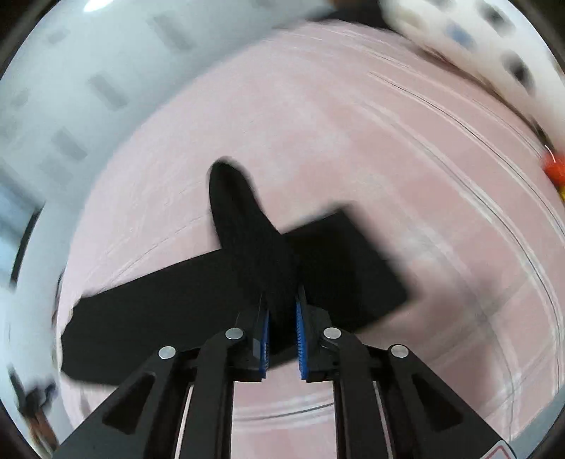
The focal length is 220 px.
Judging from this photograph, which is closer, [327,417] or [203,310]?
[327,417]

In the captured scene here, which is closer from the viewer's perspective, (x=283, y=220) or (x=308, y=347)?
(x=308, y=347)

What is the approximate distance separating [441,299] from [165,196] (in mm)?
393

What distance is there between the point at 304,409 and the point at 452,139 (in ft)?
1.00

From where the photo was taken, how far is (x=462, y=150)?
0.17 meters

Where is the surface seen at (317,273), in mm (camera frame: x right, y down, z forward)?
(29, 29, 177)

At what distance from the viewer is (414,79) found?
9.45 inches

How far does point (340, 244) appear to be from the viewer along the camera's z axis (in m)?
0.18

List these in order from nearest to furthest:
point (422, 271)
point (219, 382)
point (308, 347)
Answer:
point (219, 382), point (308, 347), point (422, 271)

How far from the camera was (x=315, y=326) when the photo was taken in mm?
86

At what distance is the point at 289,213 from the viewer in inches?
8.41

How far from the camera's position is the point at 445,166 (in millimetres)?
169

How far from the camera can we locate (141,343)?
210 millimetres

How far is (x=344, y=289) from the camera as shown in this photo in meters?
0.16

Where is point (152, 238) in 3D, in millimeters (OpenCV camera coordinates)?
(-197, 0, 290)

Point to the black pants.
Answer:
[247,240]

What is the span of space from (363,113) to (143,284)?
0.37m

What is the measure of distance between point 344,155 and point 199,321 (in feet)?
0.76
